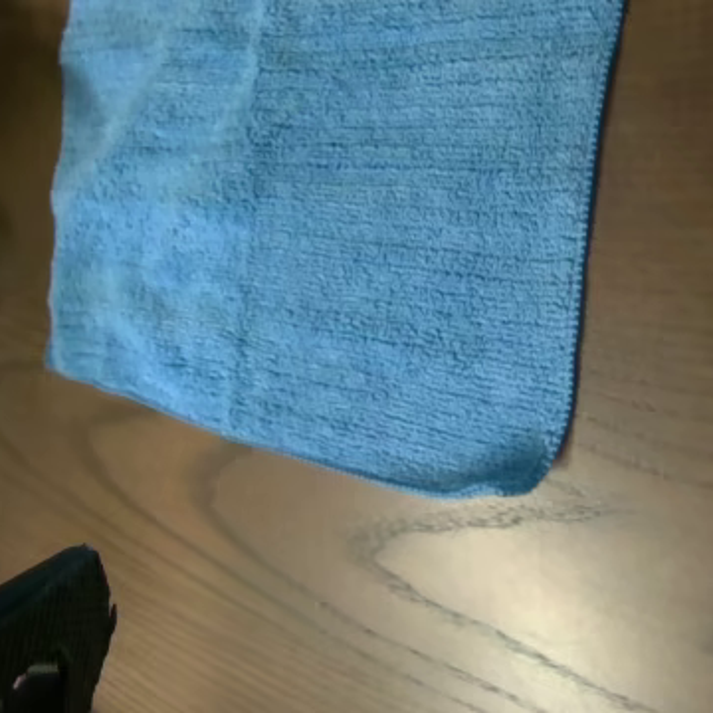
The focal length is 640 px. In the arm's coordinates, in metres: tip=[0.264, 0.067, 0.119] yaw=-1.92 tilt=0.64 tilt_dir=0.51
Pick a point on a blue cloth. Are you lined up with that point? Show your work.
Blue cloth: at (323, 181)
Where the gripper would land if lowered straight down: (606, 450)
Gap right in the image ≈ -0.112 m
Gap up in the image ≈ 0.099 m
Image right, in the arm's axes = (cos(yaw), sin(yaw)) = (cos(-1.92), sin(-1.92)) = (-0.342, -0.940)
Image up, in the arm's axes = (-sin(yaw), cos(yaw)) = (0.940, -0.342)
Move = gap right × image right + gap up × image up = -0.112 × (-0.342, -0.940) + 0.099 × (0.940, -0.342) = (0.131, 0.071) m
Goal = tip + move = (0.264, 0.067) + (0.131, 0.071) = (0.395, 0.138) m
Distance to move = √(0.131² + 0.071²) = 0.149 m
Lined up (within 0.02 m)? 0.149 ≥ 0.02, so no
